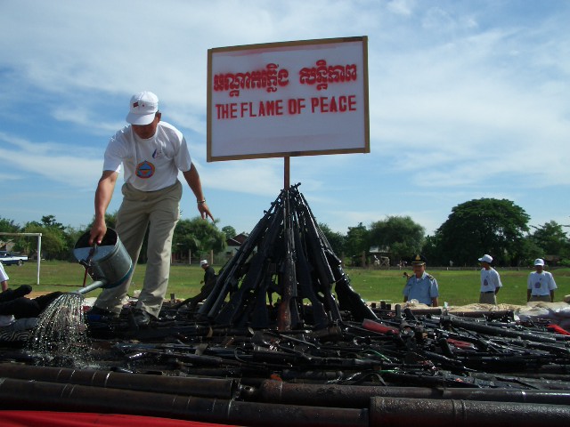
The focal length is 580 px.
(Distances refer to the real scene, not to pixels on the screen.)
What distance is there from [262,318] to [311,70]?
2.43 metres

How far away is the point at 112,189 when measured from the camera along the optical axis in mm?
4992

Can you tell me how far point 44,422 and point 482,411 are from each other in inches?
85.6

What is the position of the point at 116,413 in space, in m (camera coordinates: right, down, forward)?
(-0.87, 1.03, 3.01)

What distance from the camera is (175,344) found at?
399cm

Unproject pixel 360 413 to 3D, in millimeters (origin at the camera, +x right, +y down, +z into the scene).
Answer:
(364, 966, 2812)

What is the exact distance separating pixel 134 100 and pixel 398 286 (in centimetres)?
2158

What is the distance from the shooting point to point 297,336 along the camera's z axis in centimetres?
414

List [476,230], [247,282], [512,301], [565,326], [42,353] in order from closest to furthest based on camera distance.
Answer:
[42,353] → [247,282] → [565,326] → [512,301] → [476,230]

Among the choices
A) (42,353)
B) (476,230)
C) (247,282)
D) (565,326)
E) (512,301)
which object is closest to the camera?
(42,353)

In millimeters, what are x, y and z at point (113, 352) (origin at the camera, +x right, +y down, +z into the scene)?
(-1164, 946, 3951)

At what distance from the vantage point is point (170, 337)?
169 inches

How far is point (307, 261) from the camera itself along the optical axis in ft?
16.2

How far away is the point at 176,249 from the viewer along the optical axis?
71.2 metres

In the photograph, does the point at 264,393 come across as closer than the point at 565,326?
Yes

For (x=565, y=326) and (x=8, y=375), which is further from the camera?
(x=565, y=326)

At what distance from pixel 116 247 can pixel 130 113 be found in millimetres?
1179

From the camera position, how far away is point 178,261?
2921 inches

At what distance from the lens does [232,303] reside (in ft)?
15.7

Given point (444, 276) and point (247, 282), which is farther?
point (444, 276)

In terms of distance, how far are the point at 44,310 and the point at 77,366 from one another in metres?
0.90

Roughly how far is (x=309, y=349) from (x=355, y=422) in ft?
3.30

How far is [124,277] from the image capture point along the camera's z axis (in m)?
4.76
